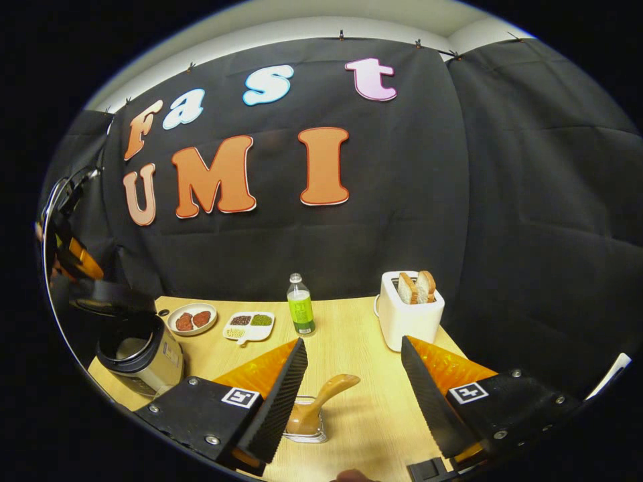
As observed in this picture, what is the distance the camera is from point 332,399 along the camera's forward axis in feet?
1.056

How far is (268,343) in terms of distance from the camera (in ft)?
1.747

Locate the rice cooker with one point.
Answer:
(143,351)

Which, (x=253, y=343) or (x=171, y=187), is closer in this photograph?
(x=253, y=343)

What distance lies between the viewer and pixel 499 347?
0.478 metres

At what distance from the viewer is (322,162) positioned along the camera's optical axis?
67.8cm

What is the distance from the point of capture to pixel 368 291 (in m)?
0.800

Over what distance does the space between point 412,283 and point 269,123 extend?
2.405 feet

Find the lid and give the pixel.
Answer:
(114, 296)

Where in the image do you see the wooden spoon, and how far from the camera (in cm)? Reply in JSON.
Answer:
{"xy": [327, 395], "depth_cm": 19.9}

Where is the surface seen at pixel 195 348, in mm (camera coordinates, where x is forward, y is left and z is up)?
(486, 392, -356)

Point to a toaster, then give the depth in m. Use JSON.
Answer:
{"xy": [410, 310], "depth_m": 0.403}

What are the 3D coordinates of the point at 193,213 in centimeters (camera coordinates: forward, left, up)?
(73.4, 51.1, 12.2)

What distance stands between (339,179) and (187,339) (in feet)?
2.587

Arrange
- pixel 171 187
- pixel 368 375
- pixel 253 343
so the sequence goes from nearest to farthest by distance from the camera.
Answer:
pixel 368 375 < pixel 253 343 < pixel 171 187

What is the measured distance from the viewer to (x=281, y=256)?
77.3 cm

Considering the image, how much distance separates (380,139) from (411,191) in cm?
23.7

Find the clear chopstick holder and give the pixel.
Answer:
[303,438]

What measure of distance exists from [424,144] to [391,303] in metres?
0.636

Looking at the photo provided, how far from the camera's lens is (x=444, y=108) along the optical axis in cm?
59.7

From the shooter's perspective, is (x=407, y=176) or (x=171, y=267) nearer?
(x=407, y=176)

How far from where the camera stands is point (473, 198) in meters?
0.662

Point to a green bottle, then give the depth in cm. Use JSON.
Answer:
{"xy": [301, 314], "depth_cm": 53.9}
